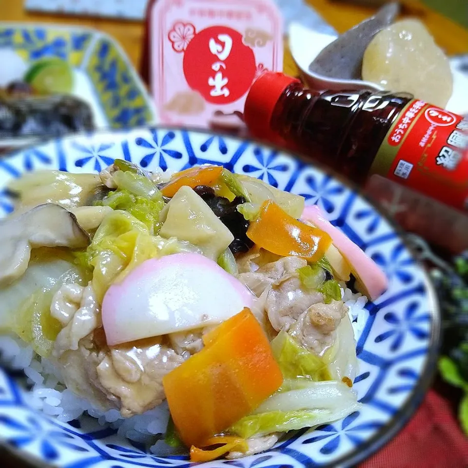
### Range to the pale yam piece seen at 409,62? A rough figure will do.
About 37 centimeters

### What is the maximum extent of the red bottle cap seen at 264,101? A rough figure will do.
About 3 centimeters

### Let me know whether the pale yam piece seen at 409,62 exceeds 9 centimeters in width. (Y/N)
N

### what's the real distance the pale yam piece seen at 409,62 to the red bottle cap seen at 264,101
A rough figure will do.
About 10 centimeters

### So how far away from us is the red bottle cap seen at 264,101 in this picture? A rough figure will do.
About 31 centimeters

